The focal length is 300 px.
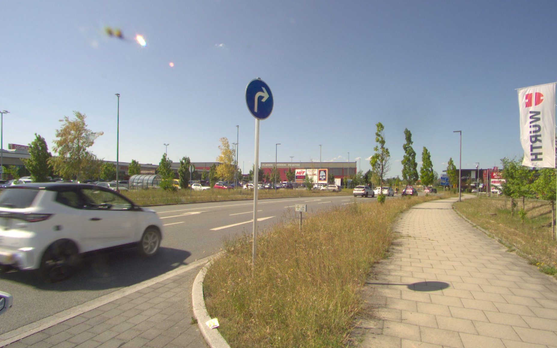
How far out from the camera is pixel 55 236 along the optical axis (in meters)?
4.41

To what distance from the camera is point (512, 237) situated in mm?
8171

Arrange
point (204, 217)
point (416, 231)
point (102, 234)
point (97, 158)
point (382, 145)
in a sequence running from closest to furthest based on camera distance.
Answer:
point (102, 234) → point (416, 231) → point (204, 217) → point (382, 145) → point (97, 158)

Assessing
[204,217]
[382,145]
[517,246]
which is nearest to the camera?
[517,246]

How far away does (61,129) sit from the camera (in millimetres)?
21069

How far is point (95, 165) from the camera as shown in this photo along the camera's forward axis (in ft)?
74.9

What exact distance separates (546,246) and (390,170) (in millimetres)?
13714

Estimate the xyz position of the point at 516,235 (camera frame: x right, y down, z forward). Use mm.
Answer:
(6978, 1730, 8720)

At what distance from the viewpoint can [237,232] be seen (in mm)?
9229

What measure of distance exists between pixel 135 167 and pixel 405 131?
47.5 meters

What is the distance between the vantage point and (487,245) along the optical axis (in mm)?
7166

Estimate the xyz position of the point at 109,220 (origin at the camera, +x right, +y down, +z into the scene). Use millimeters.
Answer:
(-3044, 799, 5286)

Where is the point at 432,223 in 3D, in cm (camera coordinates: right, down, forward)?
(614, 188, 1183)

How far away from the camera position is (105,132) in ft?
76.0

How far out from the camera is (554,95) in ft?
47.4

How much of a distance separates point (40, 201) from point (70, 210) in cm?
150

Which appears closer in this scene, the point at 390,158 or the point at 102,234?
the point at 102,234

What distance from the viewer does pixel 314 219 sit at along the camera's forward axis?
9.57 metres

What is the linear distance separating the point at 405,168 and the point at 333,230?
25.2m

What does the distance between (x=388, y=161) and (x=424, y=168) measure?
23.2m

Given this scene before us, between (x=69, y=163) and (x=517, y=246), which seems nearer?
(x=517, y=246)

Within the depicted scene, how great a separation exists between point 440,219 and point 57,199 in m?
13.6

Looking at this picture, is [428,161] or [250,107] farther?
[428,161]
